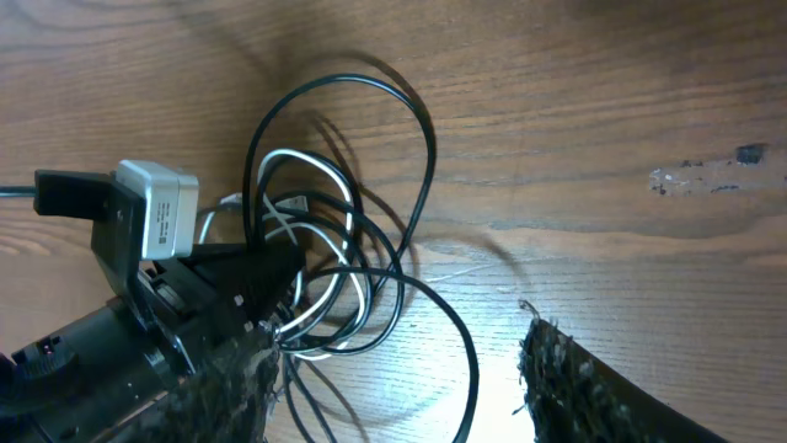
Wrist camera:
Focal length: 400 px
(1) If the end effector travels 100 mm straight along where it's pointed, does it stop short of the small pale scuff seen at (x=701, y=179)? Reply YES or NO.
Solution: YES
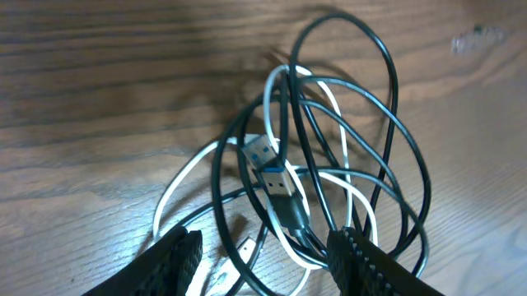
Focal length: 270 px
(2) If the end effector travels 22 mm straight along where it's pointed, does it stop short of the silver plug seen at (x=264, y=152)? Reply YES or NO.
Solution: YES
